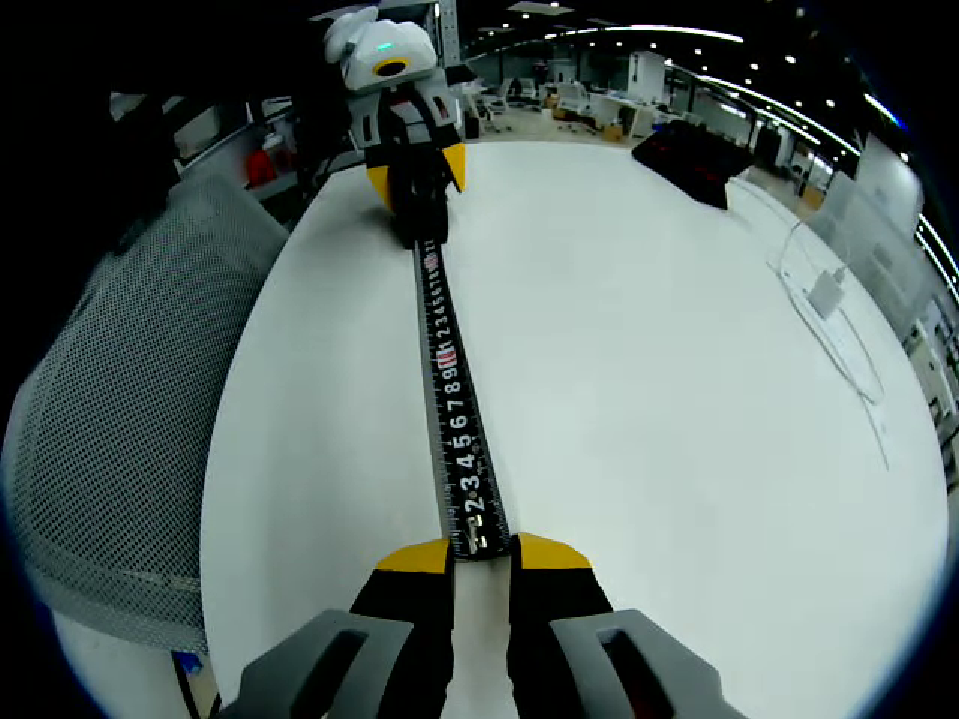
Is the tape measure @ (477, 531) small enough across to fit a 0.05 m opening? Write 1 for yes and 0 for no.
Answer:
1
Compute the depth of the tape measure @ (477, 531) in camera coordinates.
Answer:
about 11.6 cm
